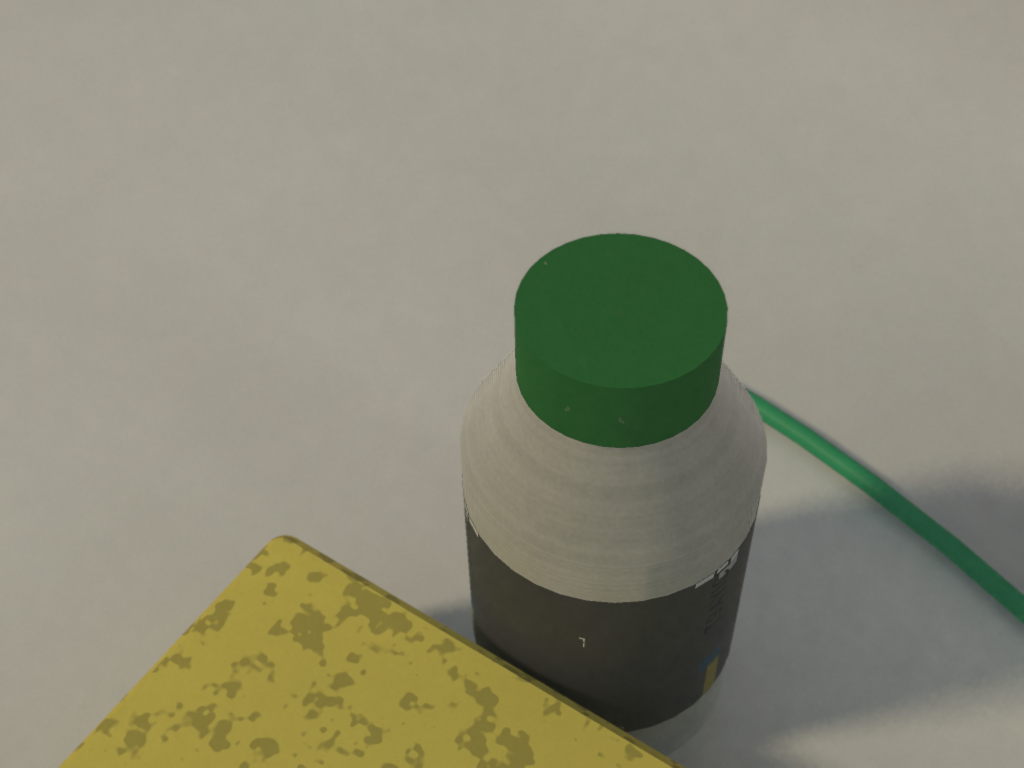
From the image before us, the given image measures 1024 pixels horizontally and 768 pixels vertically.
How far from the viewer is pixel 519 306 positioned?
199mm

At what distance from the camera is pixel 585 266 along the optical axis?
20.4cm

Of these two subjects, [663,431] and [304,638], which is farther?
[304,638]

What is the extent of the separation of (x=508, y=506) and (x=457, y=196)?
16.3cm

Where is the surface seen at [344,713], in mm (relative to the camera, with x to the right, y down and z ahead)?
(-27, 53, 226)

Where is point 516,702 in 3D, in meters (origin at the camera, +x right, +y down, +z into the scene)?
(0.001, 0.051, 0.226)

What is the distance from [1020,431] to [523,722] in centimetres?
14.3

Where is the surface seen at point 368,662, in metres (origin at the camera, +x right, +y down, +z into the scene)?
(-0.023, 0.046, 0.232)

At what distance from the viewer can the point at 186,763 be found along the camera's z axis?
221mm

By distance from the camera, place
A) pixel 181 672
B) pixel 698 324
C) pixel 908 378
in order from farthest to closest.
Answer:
pixel 908 378
pixel 181 672
pixel 698 324

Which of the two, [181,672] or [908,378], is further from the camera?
[908,378]

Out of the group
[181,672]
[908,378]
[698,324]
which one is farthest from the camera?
[908,378]

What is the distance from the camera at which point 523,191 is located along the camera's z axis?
1.178 feet

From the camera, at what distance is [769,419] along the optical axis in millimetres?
305

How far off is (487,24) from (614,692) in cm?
23.2

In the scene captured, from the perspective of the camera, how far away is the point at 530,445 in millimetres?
205

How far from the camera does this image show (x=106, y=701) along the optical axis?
0.268 meters

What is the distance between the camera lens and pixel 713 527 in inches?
8.19

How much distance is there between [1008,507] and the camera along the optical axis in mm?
293

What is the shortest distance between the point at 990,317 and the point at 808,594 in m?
0.091

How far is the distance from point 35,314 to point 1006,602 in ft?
0.738

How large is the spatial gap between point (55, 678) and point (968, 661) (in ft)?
0.574
